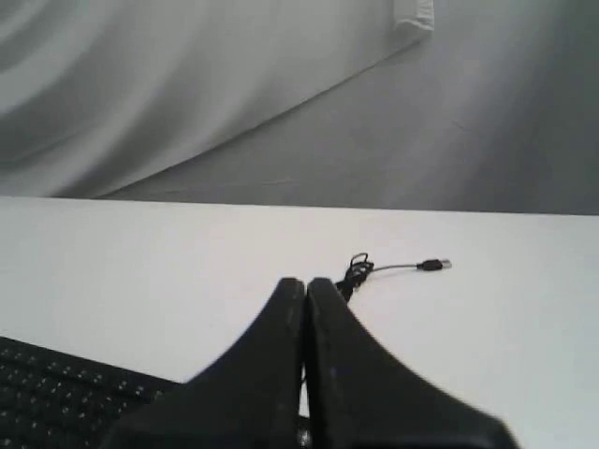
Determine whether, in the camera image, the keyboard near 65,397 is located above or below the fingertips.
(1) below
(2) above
(1)
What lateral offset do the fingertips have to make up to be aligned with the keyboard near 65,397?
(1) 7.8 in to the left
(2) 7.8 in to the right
(1)
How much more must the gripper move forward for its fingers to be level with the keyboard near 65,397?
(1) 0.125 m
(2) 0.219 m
(2)
